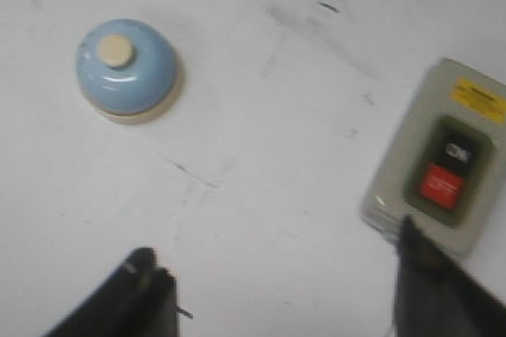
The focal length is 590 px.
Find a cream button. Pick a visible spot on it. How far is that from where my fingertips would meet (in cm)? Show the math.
Where the fingertips would meet: pixel (286, 287), depth ~ 11.7 cm
Cream button: pixel (115, 52), depth ~ 33.2 cm
Forward = object depth - fingertip depth = 33.2 - 11.7 = 21.5 cm
Right of the fingertips ~ -9.0 cm
Down from the fingertips ~ -7.3 cm
Straight-line distance = sqrt(forward**2 + right**2 + down**2) = sqrt(21.5**2 + (-9.0)**2 + (-7.3)**2) = 24.4 cm
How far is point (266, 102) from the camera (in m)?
0.370
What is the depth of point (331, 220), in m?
0.350
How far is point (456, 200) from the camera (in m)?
0.301
